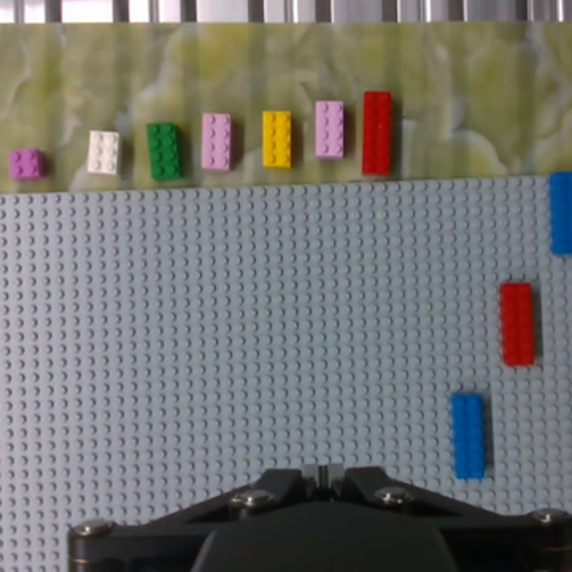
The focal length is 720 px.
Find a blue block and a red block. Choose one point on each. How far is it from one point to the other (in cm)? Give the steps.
Blue block: at (467, 436), depth ≈ 40.8 cm
Red block: at (515, 323), depth ≈ 41.0 cm
Gap in the image plane ≈ 7.0 cm
Depth gap = 41.0 − 40.8 = 0.2 cm
Distance = √(gap in the image plane² + depth gap²) = √(7.0² + 0.2²) = 7.0 cm
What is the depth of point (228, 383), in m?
0.41
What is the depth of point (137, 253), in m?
0.42
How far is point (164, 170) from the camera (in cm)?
41.2
